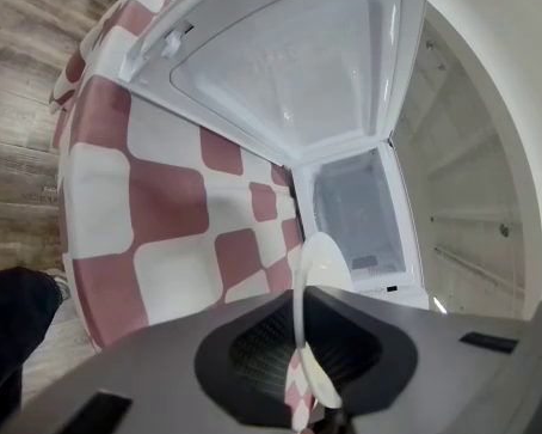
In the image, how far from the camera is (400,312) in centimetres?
6.4

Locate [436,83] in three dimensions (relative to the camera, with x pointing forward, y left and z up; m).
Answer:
(1.740, -2.699, 2.189)

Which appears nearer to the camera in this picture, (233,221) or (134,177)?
(134,177)

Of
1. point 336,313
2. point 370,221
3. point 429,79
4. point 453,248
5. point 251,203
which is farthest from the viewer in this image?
point 453,248

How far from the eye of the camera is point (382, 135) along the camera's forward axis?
285 millimetres

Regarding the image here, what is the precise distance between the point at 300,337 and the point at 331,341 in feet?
0.09

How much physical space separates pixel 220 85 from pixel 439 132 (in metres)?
3.96

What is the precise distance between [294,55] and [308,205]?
1.022 feet

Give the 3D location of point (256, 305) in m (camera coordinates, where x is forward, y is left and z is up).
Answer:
(0.093, 0.009, -0.047)

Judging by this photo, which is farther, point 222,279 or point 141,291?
point 222,279

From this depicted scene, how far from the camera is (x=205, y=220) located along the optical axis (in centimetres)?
19.5

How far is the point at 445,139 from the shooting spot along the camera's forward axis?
6.903ft

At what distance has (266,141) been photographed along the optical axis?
27.0cm

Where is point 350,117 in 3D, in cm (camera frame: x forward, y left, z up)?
(22.6, -11.6, 14.7)

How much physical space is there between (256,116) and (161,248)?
0.17 m

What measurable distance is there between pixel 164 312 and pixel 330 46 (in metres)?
0.25

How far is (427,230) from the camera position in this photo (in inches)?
131.88

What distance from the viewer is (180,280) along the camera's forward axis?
0.511ft

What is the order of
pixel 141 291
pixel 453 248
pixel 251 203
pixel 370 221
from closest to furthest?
pixel 141 291 → pixel 251 203 → pixel 370 221 → pixel 453 248

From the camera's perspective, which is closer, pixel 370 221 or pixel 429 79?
pixel 370 221

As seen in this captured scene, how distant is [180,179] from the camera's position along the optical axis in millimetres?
173

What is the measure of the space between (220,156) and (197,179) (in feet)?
0.19

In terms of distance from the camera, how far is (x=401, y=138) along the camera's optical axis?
3395 millimetres
